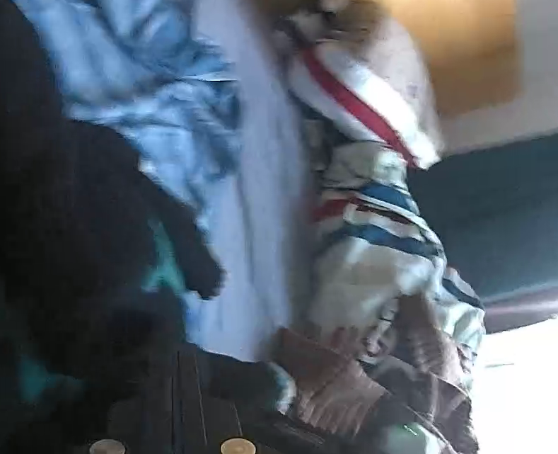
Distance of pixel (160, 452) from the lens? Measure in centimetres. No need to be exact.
7
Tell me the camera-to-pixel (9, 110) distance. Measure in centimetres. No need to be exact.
16
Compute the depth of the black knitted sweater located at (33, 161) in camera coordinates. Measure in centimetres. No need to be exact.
17
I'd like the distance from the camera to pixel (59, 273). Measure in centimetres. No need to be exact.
17
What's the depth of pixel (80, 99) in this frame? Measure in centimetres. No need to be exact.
31
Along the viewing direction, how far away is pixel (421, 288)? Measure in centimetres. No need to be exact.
68
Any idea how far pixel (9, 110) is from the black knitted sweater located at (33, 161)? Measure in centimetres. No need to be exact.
3
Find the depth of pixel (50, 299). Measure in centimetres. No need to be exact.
16
